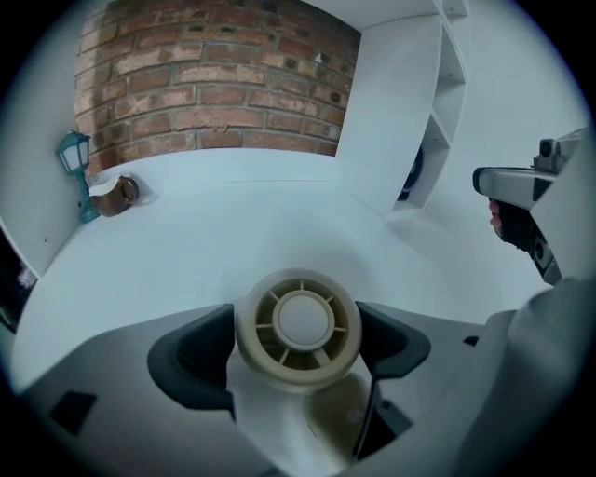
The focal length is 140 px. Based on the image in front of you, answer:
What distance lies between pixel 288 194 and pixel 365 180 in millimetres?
210

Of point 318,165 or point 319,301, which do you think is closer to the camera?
point 319,301

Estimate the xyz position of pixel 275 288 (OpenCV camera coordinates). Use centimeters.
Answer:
(-1.6, 3.5, 9.3)

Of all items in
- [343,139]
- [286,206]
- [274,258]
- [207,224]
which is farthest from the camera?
[343,139]

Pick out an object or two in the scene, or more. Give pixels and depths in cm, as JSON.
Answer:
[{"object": "fan", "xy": [298, 321], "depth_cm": 8.4}]

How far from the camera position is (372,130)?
0.28 m

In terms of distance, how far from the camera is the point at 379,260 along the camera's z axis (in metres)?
0.20

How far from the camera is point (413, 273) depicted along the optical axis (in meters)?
0.19

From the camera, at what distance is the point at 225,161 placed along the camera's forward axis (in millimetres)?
290

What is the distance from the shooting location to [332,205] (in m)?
0.31

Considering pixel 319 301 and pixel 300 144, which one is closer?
pixel 319 301

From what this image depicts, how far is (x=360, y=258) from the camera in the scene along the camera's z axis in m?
0.20

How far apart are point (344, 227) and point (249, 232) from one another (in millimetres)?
165

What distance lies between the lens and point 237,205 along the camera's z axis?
0.25 meters

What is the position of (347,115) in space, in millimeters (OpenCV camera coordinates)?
(143, -352, 325)

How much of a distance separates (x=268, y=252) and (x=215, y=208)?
143 millimetres

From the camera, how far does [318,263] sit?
0.18m

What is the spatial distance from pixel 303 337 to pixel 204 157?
14.76 inches
